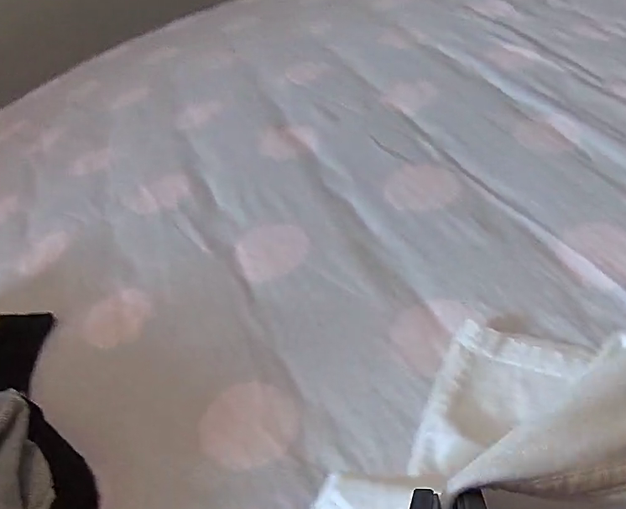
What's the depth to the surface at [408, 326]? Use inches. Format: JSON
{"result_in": 17.4}

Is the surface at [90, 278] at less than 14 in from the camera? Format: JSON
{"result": false}

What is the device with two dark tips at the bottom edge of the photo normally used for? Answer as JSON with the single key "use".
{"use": "grasping and moving objects"}

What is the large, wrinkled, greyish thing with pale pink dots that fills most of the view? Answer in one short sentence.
It looks like a bed sheet or similar bedding.

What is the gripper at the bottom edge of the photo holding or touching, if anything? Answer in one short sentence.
It is at the edge of a piece of white or cream fabric.

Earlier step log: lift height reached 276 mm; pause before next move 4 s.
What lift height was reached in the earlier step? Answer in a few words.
276 mm

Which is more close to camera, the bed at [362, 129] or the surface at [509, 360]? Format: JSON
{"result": "surface at [509, 360]"}

